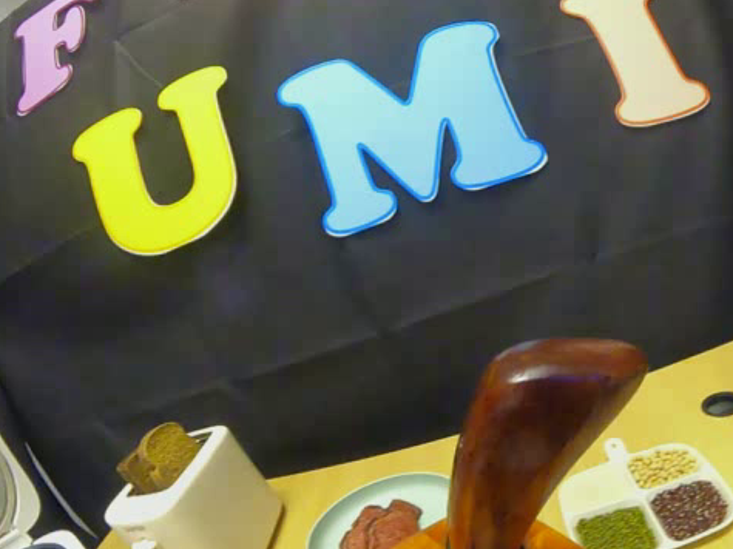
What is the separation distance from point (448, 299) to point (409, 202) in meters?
0.17

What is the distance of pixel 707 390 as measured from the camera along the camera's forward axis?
0.50m

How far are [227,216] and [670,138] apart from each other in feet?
2.33

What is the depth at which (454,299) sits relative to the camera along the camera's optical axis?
0.73 meters

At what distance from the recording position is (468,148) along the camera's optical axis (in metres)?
0.70

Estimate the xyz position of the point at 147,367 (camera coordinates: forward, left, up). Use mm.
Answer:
(836, 412, -181)

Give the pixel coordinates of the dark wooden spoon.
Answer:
[536,424]

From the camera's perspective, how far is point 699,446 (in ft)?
1.36

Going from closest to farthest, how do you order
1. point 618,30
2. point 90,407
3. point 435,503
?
point 435,503 < point 618,30 < point 90,407

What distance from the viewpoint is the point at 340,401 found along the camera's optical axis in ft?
2.58

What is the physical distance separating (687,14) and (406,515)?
95.3 centimetres

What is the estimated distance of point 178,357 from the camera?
822mm

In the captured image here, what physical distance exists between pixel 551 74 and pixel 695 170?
0.28m

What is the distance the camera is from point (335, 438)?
2.628ft

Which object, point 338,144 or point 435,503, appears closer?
point 435,503

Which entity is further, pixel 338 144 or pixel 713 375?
pixel 338 144

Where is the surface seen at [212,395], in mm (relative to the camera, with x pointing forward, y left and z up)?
(824, 281, -232)

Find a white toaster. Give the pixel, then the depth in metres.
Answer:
(196,511), 0.463 metres

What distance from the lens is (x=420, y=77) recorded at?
2.283 feet
